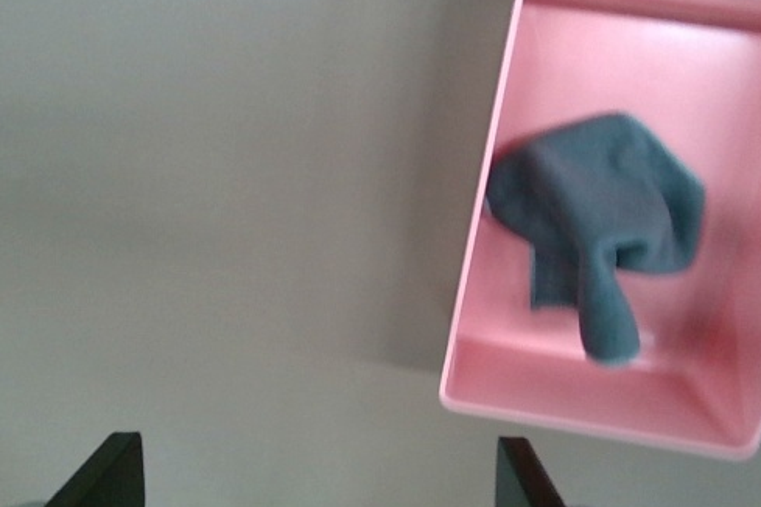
<question>Advance the TCP 50 centimeters along its approach direction: would it remain short of the cloth at (603, 213)?</question>
<answer>Nope</answer>
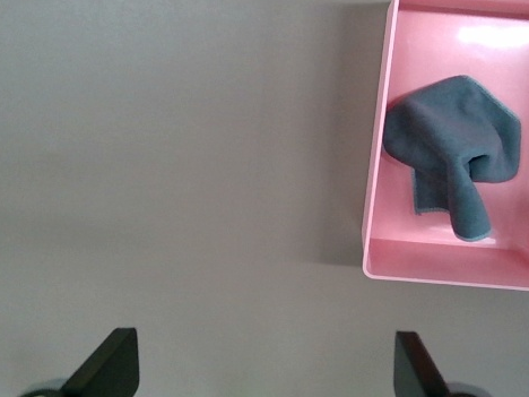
<question>Advance the TCP 45 centimeters along its approach direction: would it remain short of the cloth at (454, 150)?</question>
<answer>Nope</answer>
